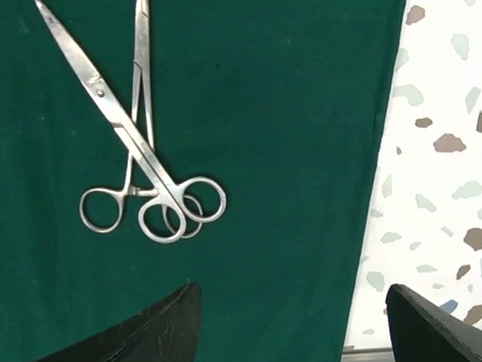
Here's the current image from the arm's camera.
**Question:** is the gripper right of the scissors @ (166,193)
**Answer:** Yes.

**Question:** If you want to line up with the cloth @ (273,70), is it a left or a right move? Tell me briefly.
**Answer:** Compared with the jaws, the cloth @ (273,70) is off to the left.

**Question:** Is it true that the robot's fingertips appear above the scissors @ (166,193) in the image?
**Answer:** No.

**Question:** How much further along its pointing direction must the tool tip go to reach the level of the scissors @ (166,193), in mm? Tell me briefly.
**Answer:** The along-axis distance from the fingertips to the scissors @ (166,193) works out to 99 millimetres.

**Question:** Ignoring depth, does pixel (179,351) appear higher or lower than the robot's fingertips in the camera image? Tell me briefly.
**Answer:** In the camera image, pixel (179,351) appears lower than the robot's fingertips.

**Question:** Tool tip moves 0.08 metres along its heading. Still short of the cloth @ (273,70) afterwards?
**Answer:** Yes.

